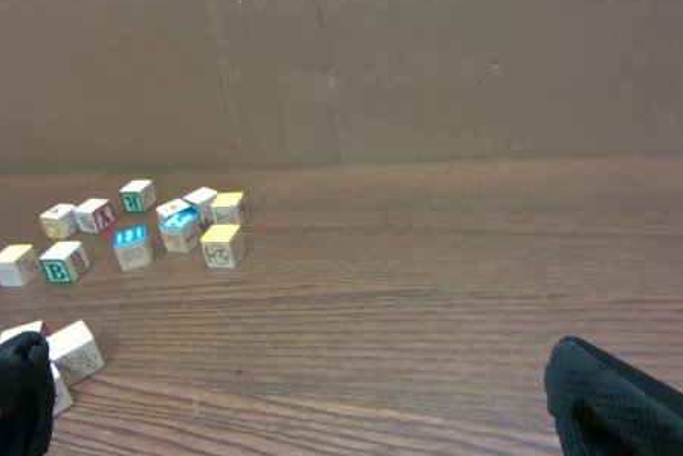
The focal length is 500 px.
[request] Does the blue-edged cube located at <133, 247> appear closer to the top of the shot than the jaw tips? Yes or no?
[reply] yes
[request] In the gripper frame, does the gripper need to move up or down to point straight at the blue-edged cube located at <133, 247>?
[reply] down
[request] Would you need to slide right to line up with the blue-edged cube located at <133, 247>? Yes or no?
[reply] no
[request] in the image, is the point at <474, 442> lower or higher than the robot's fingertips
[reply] lower
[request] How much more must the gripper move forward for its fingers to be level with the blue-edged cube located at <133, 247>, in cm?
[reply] 34.5 centimeters
